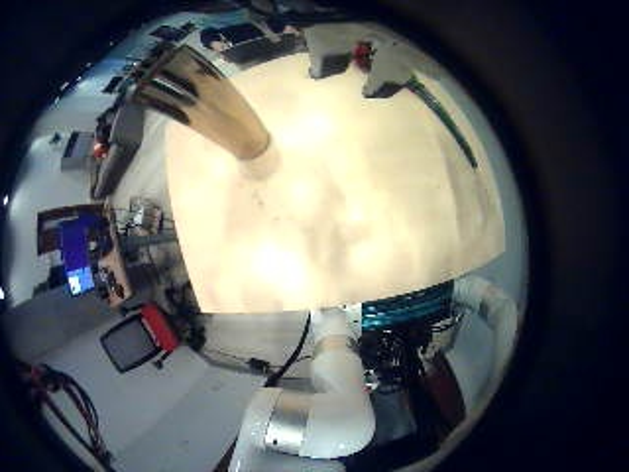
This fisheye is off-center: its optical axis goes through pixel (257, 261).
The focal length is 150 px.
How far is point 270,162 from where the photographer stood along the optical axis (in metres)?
0.296

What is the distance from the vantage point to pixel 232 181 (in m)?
0.339

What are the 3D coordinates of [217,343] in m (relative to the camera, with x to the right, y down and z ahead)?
(-0.509, 0.975, 1.578)

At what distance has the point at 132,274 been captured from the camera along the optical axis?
150.2 centimetres

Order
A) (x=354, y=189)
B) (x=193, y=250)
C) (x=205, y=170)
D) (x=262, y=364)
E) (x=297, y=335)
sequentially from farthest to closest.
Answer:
1. (x=262, y=364)
2. (x=297, y=335)
3. (x=193, y=250)
4. (x=205, y=170)
5. (x=354, y=189)

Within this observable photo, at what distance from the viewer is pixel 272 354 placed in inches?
52.25

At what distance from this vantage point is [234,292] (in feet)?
1.338

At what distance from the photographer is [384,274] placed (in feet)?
0.838

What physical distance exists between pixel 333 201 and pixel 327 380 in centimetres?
31.8

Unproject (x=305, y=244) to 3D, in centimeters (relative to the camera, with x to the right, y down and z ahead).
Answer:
(9.9, -3.6, 31.0)

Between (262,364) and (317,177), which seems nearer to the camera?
(317,177)

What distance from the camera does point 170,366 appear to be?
4.525ft

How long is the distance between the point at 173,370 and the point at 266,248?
6.549 ft

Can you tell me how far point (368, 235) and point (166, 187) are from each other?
6.169 ft

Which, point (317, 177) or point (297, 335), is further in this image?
point (297, 335)

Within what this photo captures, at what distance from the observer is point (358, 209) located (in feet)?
0.828

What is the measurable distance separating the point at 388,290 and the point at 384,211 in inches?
6.70

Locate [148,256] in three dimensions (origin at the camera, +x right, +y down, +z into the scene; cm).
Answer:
(-146.9, -6.5, 164.9)

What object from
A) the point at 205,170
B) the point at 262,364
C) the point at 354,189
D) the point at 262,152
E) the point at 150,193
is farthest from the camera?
the point at 150,193

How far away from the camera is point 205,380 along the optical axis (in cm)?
136.8

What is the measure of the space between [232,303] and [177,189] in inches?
15.99

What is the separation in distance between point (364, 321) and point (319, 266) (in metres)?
0.224

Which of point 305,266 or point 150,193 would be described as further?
point 150,193
